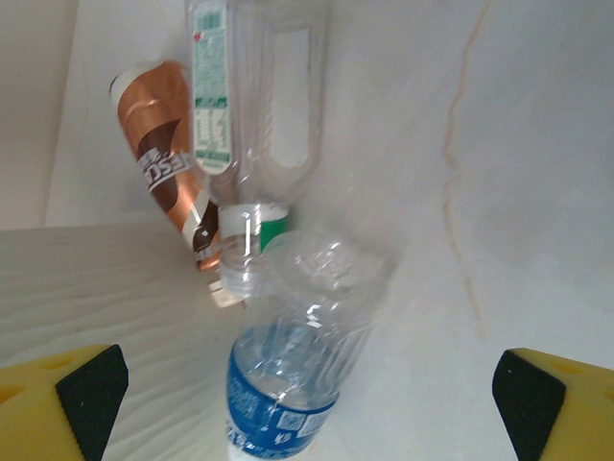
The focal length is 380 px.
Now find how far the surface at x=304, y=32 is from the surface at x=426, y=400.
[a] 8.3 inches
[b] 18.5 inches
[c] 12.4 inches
[a] 8.3 inches

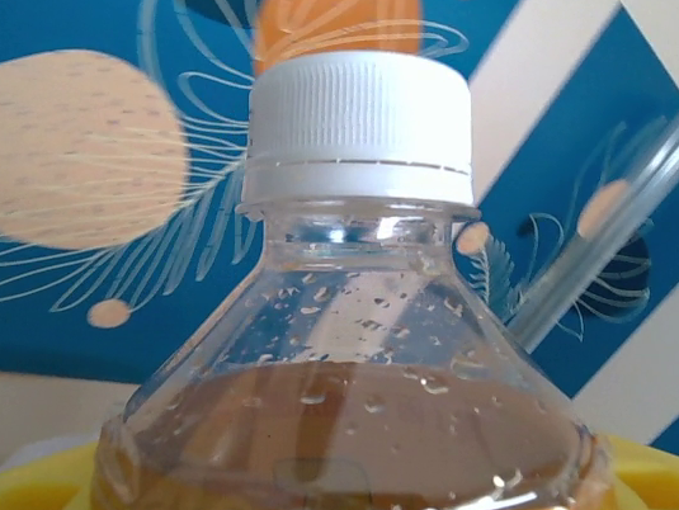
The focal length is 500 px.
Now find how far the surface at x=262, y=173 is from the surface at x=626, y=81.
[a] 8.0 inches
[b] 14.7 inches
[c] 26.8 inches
[c] 26.8 inches

